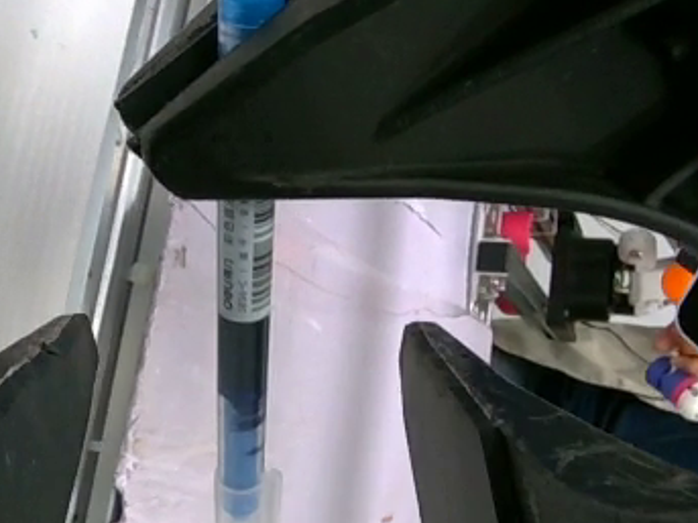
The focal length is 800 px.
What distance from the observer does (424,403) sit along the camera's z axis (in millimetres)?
131

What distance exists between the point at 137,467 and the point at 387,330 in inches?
10.81

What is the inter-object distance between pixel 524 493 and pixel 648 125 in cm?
7.8

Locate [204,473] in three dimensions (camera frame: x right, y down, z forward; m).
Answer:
(-0.062, 0.090, 0.339)

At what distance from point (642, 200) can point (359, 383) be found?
0.38 m

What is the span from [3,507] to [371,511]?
1.500ft

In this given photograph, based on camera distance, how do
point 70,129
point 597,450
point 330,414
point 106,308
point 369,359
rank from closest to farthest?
point 597,450 → point 70,129 → point 106,308 → point 330,414 → point 369,359

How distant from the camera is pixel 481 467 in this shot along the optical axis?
0.10 m

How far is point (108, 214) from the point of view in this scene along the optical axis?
276 mm

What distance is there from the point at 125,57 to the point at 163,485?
0.16 m

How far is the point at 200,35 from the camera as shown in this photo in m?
0.12

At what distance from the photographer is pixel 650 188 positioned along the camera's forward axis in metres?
0.14

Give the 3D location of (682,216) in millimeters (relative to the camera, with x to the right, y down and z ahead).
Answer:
(57, -8, 142)

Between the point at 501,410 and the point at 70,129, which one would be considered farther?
the point at 70,129

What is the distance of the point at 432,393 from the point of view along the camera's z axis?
0.410 feet

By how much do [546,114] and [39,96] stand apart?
0.563ft

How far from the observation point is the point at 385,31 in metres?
0.11

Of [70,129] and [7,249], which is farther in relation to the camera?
[70,129]

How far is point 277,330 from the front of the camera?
0.40 meters

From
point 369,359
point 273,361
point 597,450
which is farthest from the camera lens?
point 369,359

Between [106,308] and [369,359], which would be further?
[369,359]

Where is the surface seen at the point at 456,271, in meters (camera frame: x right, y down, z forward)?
(0.090, 0.008, 0.689)

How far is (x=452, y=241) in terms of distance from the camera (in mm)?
659
